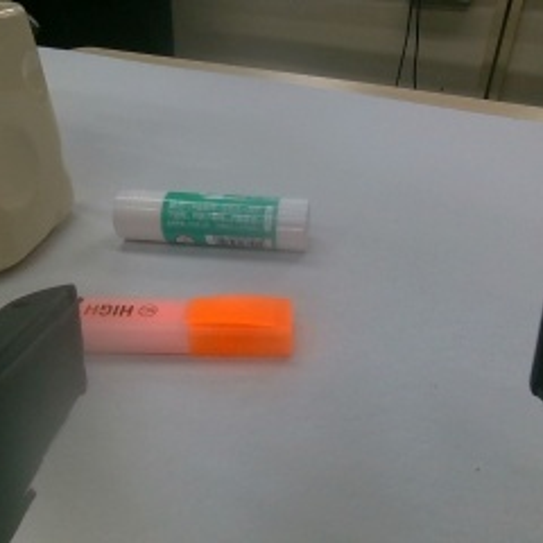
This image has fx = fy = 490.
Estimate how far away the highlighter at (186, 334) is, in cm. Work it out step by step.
True size ≈ 2.0 cm
Endpoints: (186, 353), (188, 301)
Apparent size = √((188 − 186)² + (353 − 301)²) = 52 px
Distance from the camera = focal length × true size / apparent size = 490 × 2.0 / 52 = 18.8 cm
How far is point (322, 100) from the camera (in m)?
0.421
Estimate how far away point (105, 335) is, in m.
0.186
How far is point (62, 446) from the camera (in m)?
0.159
